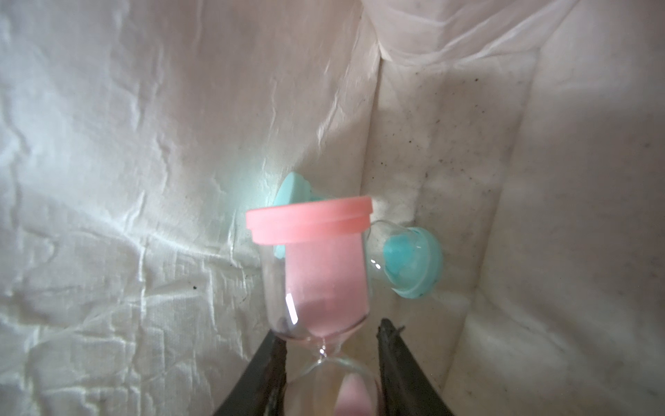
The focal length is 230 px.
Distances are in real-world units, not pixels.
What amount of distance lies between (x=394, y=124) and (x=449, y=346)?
0.476 feet

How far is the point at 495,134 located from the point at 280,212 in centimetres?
13.9

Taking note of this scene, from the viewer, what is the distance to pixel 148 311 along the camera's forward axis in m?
0.09

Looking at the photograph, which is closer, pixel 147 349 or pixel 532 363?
pixel 147 349

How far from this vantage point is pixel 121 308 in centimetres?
8.5

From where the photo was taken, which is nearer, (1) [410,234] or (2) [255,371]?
(2) [255,371]

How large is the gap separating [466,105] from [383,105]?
54 mm

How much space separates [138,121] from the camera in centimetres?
6.3

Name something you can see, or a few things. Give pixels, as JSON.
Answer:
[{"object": "pink hourglass", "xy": [317, 259]}, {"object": "teal hourglass", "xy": [410, 263]}]

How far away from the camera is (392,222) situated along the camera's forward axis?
0.17m

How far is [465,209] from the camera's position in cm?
15.1

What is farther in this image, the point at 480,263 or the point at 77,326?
the point at 480,263

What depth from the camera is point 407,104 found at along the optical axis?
163 mm

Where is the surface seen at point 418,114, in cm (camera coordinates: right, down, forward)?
(6.2, -5.7, 16.0)

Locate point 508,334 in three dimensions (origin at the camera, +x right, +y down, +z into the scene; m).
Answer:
(0.099, 0.066, 0.128)

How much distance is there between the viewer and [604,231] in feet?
0.32

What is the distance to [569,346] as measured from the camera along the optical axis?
0.354 ft

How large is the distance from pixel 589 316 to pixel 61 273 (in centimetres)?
19.8
